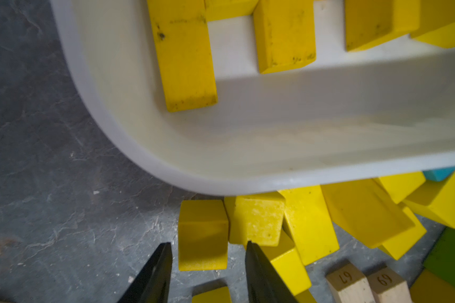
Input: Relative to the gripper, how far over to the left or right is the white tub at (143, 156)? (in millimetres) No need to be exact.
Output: 20 left
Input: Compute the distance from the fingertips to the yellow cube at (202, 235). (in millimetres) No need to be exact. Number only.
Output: 9
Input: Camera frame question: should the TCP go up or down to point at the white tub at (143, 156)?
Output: up
